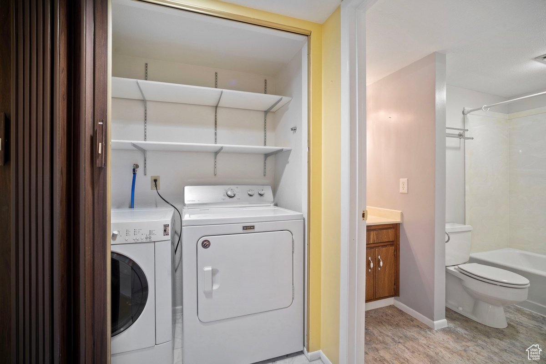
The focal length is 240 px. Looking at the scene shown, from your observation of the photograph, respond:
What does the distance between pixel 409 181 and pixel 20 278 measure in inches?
101

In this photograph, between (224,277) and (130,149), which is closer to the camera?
(224,277)

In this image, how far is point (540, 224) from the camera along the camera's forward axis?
2609mm

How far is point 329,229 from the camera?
1.56 meters

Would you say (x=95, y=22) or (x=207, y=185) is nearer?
(x=95, y=22)

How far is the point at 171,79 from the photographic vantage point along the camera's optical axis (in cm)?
210

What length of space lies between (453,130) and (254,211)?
251 cm

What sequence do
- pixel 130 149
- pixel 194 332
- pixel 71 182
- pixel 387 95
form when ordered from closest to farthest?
pixel 71 182
pixel 194 332
pixel 130 149
pixel 387 95

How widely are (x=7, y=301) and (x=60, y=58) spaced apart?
80 cm

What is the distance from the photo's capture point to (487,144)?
2852 millimetres

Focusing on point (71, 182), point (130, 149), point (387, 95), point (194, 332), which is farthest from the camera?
point (387, 95)

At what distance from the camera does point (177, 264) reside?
2154 millimetres

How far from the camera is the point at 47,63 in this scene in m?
0.80

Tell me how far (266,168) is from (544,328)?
2704mm

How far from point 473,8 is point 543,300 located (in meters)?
2.58

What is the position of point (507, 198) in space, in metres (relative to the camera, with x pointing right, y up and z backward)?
(2.79, -0.19, -2.91)

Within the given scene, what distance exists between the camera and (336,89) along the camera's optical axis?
1.48 metres

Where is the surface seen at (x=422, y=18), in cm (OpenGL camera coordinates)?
(100, 110, -164)

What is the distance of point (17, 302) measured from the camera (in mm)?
765

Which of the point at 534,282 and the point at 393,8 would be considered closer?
the point at 393,8

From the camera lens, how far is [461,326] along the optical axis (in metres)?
2.04

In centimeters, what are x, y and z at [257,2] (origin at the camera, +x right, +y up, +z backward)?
(-9, 105, -143)

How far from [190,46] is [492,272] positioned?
3.12 m
